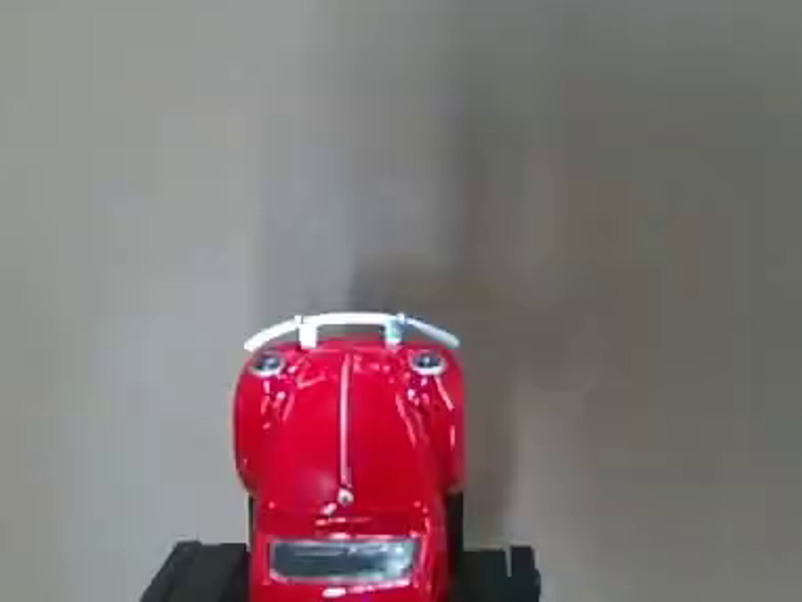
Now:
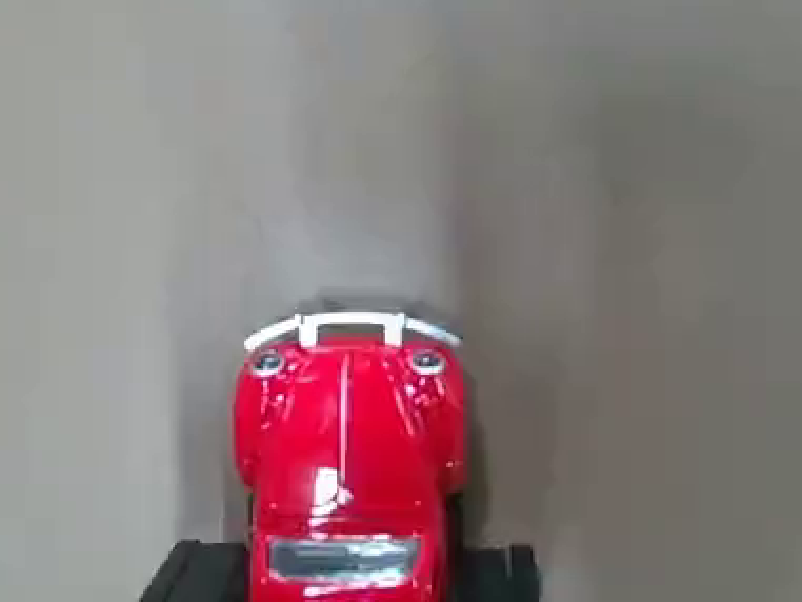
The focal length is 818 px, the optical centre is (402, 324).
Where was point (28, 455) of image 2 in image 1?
[226, 280]
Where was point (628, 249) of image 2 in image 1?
[695, 143]
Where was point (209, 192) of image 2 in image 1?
[384, 83]
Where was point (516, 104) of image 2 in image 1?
[621, 30]
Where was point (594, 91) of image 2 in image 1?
[679, 24]
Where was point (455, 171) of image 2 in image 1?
[572, 78]
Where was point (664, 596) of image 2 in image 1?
[702, 402]
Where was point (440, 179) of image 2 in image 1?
[561, 83]
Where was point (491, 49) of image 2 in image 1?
out of view
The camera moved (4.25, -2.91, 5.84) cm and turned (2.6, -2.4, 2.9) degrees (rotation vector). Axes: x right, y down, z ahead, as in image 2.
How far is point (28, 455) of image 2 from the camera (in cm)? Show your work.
Same point in image 1: (226, 280)
Lens distortion: small
Corrected for the turn = (226, 280) rotated by (-2.6, 2.4, -2.9) degrees = (261, 325)
Disparity in x = 261 − 28 = 233 px
Pixels from centre = 261 − 402 = -141 px
Depth = (focal length × move right − pixels from centre × move ahead) ÷ disparity = (818 × 4.25 − (-141) × 5.84) ÷ 233 = (3476.5 − (-823.44)) ÷ 233 = 4299.94 ÷ 233 = 18.5 cm
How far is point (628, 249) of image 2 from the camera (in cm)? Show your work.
Same point in image 1: (695, 143)
Lens distortion: small
Corrected for the turn = (695, 143) rotated by (-2.6, 2.4, -2.9) degrees = (723, 164)
Disparity in x = 723 − 628 = 95 px
Pixels from centre = 723 − 402 = 321 px
Depth = (focal length × move right − pixels from centre × move ahead) ÷ disparity = (818 × 4.25 − 321 × 5.84) ÷ 95 = (3476.5 − 1874.64) ÷ 95 = 1601.86 ÷ 95 = 16.9 cm
